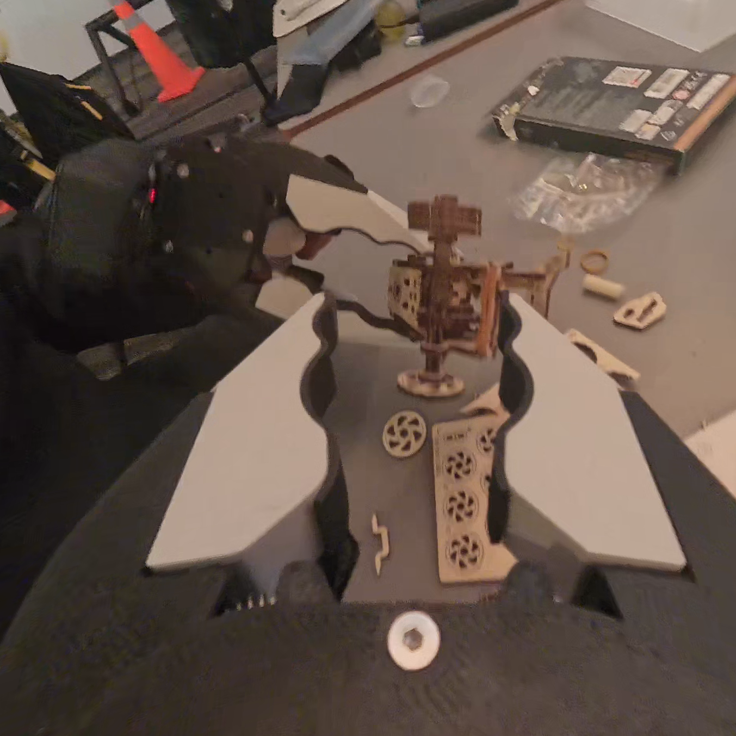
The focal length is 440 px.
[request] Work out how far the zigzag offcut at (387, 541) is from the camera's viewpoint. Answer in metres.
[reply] 0.270 metres
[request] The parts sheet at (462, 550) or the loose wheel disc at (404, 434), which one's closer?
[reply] The parts sheet
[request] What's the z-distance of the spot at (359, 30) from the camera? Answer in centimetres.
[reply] 59.8 centimetres
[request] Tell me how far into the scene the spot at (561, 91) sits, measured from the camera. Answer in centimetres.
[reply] 36.4 centimetres
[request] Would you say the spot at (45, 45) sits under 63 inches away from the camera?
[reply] No
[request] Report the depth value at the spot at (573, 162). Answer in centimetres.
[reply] 34.0 centimetres
